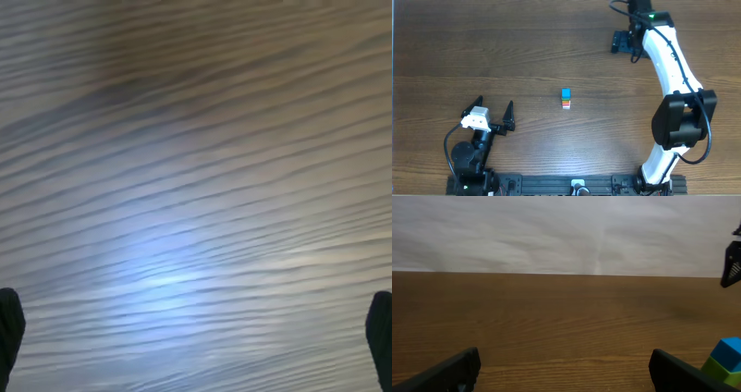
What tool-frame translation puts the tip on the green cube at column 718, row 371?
18.9 centimetres to the right, 11.0 centimetres down and 9.5 centimetres forward
